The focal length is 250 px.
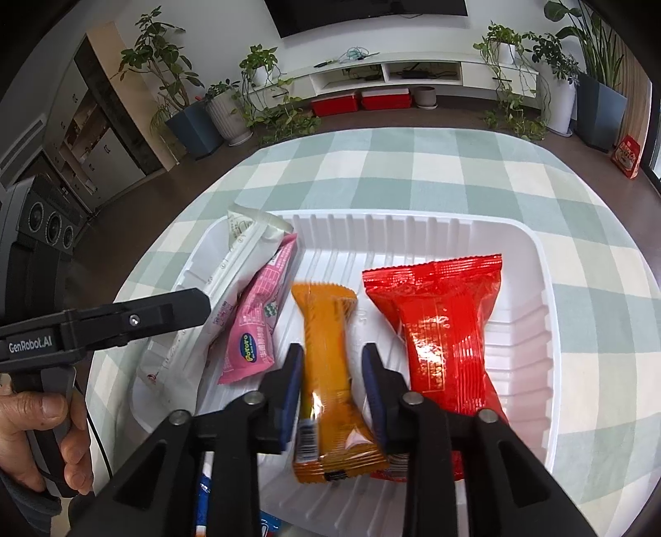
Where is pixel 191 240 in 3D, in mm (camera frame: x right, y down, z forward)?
(-176, -57, 281)

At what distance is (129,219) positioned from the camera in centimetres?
186.1

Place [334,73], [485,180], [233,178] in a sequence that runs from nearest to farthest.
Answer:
1. [485,180]
2. [233,178]
3. [334,73]

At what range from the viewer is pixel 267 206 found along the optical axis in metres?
0.269

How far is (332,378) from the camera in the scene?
118 mm

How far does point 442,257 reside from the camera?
167mm

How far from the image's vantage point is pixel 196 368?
0.146 meters

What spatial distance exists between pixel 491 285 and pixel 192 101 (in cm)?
252.0

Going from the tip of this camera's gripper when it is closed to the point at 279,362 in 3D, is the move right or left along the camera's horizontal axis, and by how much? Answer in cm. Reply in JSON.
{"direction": "left", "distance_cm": 3.6}

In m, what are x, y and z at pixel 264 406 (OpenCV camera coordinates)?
(-0.022, 0.039, 0.074)

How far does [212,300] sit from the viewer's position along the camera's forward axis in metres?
0.145

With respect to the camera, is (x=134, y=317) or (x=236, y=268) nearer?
(x=134, y=317)

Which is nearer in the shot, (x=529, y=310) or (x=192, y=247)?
(x=529, y=310)

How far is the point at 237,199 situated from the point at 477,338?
307mm

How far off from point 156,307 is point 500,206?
258mm

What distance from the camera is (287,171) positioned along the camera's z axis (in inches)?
11.71

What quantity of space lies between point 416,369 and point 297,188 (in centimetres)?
23.8

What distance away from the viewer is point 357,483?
0.107m

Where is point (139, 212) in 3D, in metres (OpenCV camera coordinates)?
(-1.860, -0.714, 1.843)

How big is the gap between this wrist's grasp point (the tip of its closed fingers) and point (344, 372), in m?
0.012

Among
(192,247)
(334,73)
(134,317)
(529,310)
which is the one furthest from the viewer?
(334,73)

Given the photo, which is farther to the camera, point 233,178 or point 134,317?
point 233,178

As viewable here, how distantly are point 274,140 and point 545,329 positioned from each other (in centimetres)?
188.6

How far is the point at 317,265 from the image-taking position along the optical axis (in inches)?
7.71

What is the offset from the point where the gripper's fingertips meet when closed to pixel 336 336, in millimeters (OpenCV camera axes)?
(2, -9, 5)

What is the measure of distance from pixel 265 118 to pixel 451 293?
80.43 inches

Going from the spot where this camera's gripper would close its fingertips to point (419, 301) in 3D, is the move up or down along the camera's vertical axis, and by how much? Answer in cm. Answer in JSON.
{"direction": "up", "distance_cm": 3.0}
